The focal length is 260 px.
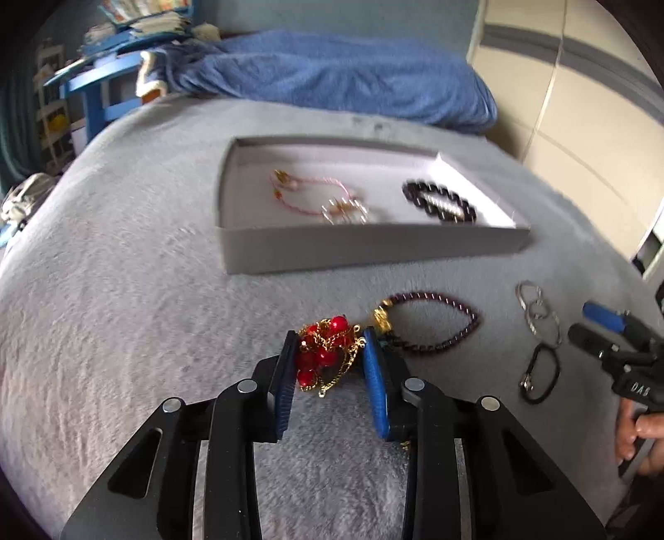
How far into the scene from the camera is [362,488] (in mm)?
81

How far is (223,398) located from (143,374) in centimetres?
7.3

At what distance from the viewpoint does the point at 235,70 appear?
23.80 inches

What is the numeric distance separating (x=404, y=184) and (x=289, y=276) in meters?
0.178

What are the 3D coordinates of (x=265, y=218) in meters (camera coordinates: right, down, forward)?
(-0.054, -0.045, 0.198)

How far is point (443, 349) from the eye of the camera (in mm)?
138

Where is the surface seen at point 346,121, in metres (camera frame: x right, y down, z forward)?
(0.032, -0.344, 0.504)

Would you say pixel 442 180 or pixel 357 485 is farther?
pixel 442 180

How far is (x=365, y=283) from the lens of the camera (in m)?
0.167

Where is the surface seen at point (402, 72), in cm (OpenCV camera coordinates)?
(27.2, -77.8, 73.4)

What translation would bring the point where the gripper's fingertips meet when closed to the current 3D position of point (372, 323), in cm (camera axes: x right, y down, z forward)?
(2.4, -0.6, 1.6)

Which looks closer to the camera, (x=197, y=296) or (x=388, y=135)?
(x=197, y=296)

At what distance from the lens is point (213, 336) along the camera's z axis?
0.406 ft

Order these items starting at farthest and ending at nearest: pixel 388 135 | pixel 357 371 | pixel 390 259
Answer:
pixel 388 135 > pixel 390 259 > pixel 357 371

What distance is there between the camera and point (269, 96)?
2.202ft

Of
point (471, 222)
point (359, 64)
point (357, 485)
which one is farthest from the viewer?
point (359, 64)

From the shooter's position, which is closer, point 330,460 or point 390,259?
point 330,460

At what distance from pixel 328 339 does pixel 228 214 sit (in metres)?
0.119

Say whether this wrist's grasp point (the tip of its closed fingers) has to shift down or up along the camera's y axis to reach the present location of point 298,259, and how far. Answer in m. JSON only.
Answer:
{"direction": "up", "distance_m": 0.044}

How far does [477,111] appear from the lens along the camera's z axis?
72.0cm

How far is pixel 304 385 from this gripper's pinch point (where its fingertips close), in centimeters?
2.9

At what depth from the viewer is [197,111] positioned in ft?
1.605

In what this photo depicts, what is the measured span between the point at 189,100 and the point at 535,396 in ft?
3.110

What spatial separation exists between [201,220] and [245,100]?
711mm

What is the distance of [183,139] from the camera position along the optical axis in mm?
330

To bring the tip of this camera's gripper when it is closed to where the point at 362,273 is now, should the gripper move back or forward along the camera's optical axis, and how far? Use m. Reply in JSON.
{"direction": "forward", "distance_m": 0.043}

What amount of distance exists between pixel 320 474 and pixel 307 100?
905 millimetres
